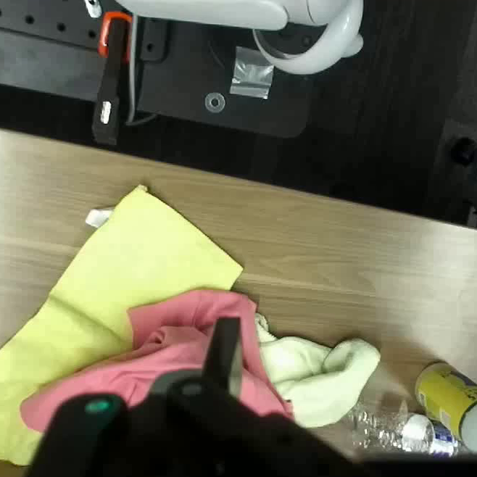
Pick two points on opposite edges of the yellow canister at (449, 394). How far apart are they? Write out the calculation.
True size ~ 7.0 cm
Edge pixels: (432, 418), (463, 375)
Size in pixels = sqrt((463 - 432)**2 + (418 - 375)**2) = 53 px
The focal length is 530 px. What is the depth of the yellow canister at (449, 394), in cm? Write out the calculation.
Distance = focal length * true size / size in pixels = 530 * 7.0 / 53 = 70.0 cm
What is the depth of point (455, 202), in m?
1.452
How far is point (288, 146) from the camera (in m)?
1.308
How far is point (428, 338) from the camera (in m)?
0.718
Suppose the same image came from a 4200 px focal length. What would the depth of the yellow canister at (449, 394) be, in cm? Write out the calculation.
Distance = focal length * true size / size in pixels = 4200 * 7.0 / 53 = 554.7 cm
